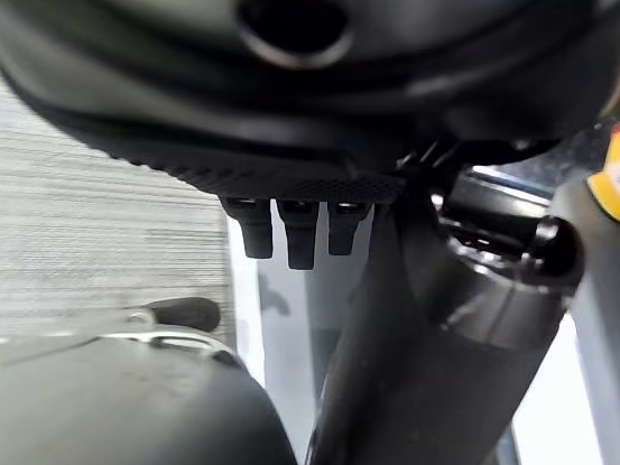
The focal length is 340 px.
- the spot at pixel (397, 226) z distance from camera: 8 cm
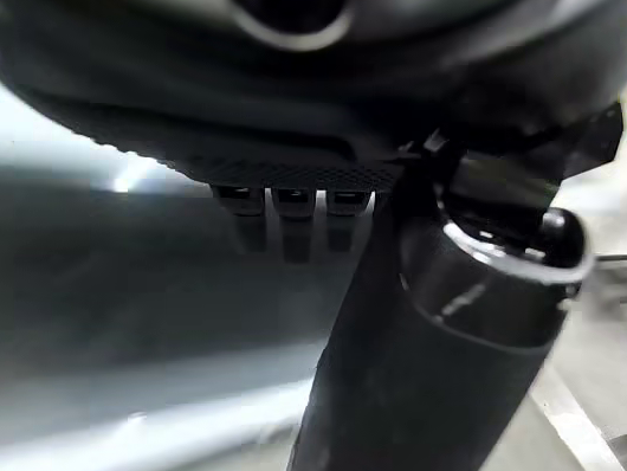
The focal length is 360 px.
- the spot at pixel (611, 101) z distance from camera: 6 cm
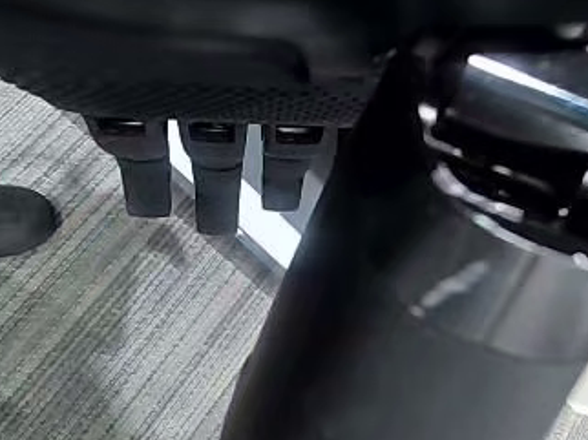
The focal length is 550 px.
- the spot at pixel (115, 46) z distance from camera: 6 cm
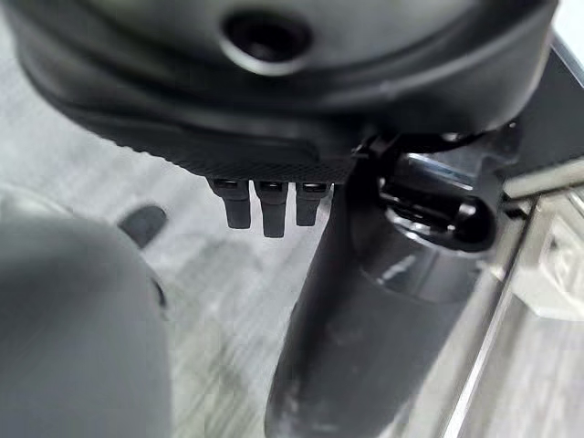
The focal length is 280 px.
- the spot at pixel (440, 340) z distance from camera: 8 cm
